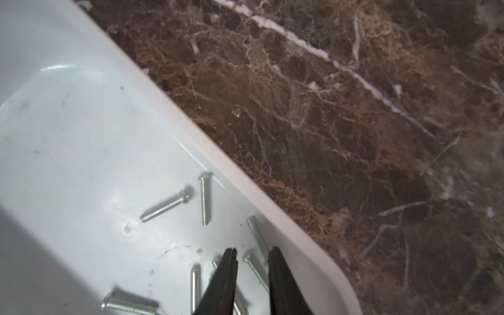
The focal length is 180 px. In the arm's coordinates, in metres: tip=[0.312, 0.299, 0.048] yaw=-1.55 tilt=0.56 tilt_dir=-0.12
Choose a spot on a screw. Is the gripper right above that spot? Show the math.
Screw: at (179, 199)
Going straight down, the gripper lands at: (247, 238)
Gap right in the image ≈ -0.046 m
Gap up in the image ≈ 0.025 m
Image right, in the arm's axes = (cos(yaw), sin(yaw)) = (cos(-1.55), sin(-1.55)) = (0.021, -1.000)
Image up, in the arm's axes = (-sin(yaw), cos(yaw)) = (1.000, 0.021)
Move = gap right × image right + gap up × image up = -0.046 × (0.021, -1.000) + 0.025 × (1.000, 0.021) = (0.024, 0.047) m
New position = tip + move = (0.312, 0.299) + (0.024, 0.047) = (0.336, 0.346) m
Distance to move = √(0.024² + 0.047²) = 0.053 m
Lined up (within 0.02 m)? 0.053 ≥ 0.02, so no
